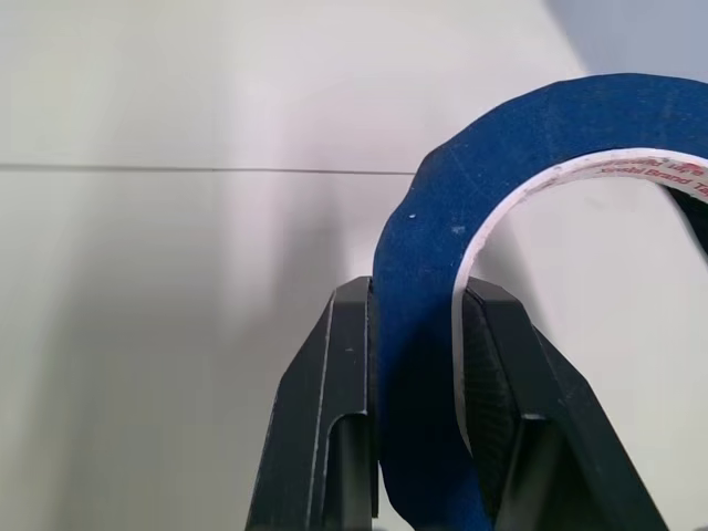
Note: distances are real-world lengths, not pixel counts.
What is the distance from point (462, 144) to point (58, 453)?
13.4 centimetres

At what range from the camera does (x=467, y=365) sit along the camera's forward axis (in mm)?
80

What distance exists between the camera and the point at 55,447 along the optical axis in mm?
120

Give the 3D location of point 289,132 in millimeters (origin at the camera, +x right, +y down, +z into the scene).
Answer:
(-29, -63, 205)

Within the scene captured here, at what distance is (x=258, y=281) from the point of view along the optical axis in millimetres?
161

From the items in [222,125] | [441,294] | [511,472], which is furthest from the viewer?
[222,125]

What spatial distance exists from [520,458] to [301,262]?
0.394 feet

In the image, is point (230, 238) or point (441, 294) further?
point (230, 238)

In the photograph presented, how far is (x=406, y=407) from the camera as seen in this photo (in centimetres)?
8.2

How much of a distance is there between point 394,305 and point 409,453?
0.090 feet

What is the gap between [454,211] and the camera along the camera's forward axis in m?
0.09

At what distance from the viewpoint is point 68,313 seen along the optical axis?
0.460 feet

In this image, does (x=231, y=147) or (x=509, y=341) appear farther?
(x=231, y=147)

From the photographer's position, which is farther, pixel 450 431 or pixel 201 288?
pixel 201 288

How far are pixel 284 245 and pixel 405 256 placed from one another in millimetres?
91

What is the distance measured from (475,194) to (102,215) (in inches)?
5.47

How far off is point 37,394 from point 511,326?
0.434 feet

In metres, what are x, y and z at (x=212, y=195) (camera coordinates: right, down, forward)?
(-0.056, -0.029, 0.177)

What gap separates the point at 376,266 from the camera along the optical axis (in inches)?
3.54

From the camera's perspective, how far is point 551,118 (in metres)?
0.09

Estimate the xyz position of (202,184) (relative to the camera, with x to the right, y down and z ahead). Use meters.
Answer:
(-0.061, -0.034, 0.180)

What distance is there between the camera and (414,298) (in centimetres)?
8.7

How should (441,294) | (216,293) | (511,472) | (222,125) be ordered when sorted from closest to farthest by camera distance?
1. (511,472)
2. (441,294)
3. (216,293)
4. (222,125)
